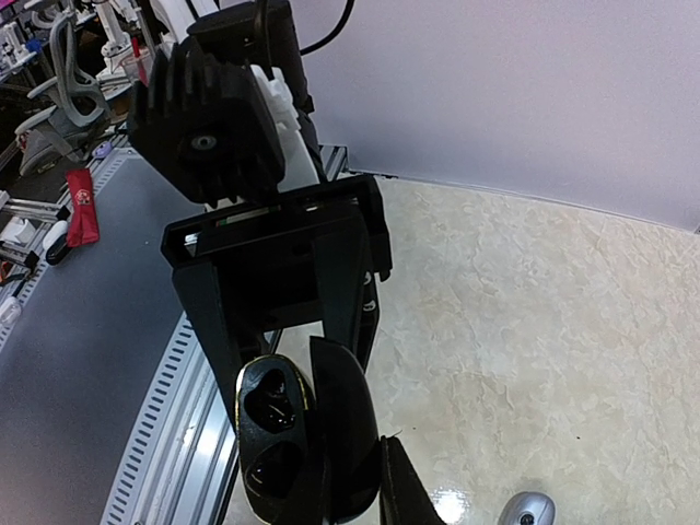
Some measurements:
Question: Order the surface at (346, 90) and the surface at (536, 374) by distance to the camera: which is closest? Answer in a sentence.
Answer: I'd say the surface at (536, 374).

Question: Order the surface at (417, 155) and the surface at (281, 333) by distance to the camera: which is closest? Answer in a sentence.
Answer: I'd say the surface at (281, 333).

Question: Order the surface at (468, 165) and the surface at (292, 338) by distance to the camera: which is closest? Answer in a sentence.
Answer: I'd say the surface at (292, 338).

